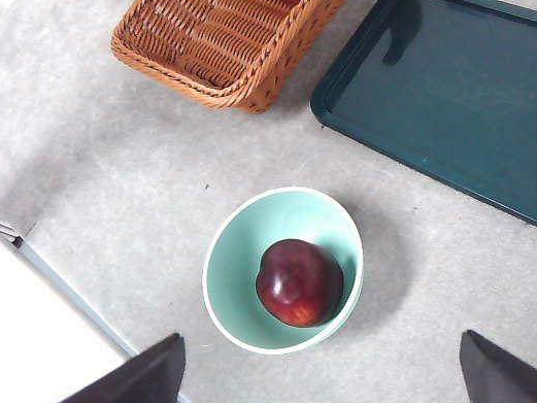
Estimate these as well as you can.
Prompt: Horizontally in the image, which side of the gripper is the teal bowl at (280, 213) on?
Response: left

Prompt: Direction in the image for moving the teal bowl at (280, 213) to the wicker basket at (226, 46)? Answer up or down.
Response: up

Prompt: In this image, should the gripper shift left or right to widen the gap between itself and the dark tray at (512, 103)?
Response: left

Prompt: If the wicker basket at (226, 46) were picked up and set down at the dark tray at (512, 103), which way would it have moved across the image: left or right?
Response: right

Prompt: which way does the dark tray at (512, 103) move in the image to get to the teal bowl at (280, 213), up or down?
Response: down

